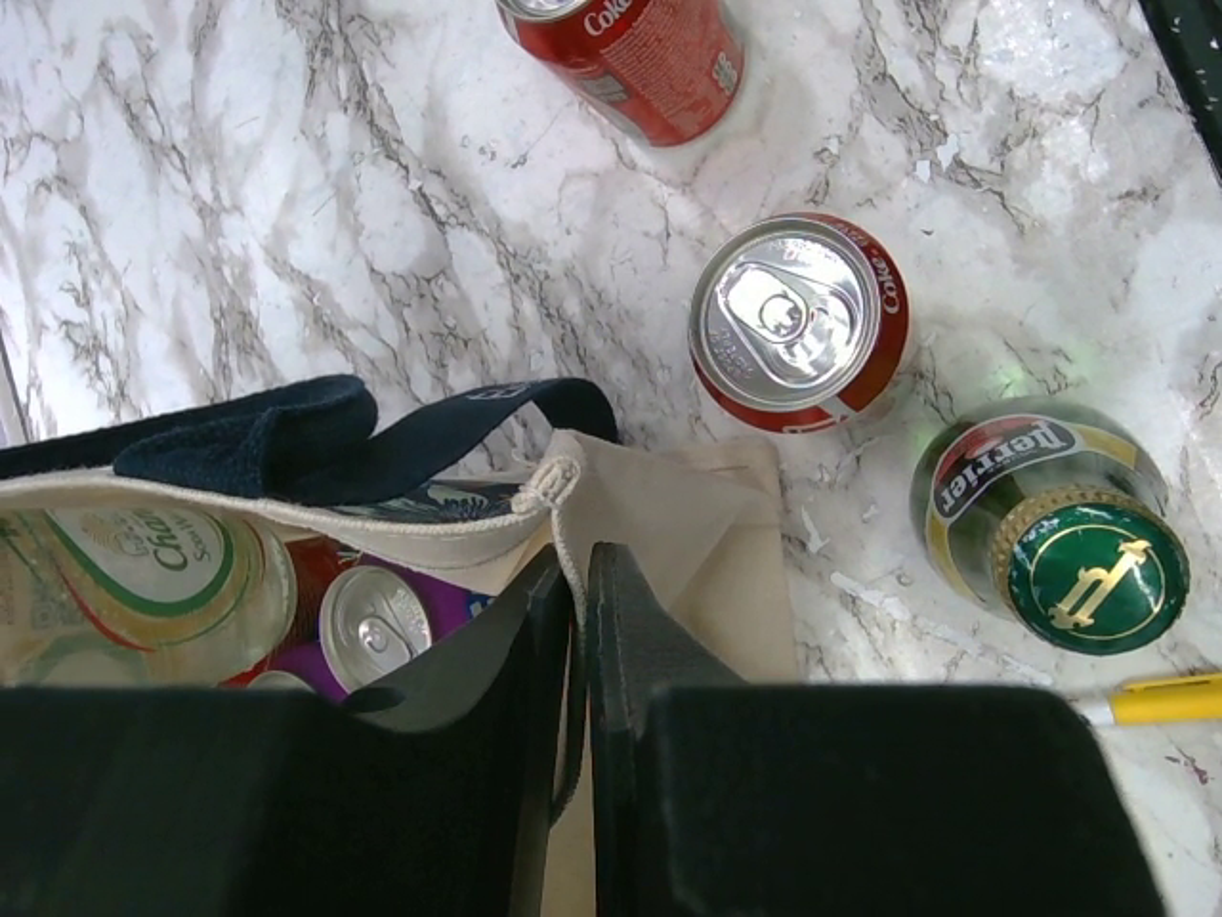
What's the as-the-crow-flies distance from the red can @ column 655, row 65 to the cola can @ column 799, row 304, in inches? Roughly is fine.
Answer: About 5in.
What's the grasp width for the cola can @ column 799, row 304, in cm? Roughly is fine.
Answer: About 6cm.
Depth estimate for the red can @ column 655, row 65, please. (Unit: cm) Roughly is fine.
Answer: About 26cm.
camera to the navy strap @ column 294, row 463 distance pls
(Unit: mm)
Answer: About 165mm.
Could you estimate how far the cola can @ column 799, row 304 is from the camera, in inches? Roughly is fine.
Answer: About 8in.
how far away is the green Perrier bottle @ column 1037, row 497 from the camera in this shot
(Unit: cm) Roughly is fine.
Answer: About 13cm.
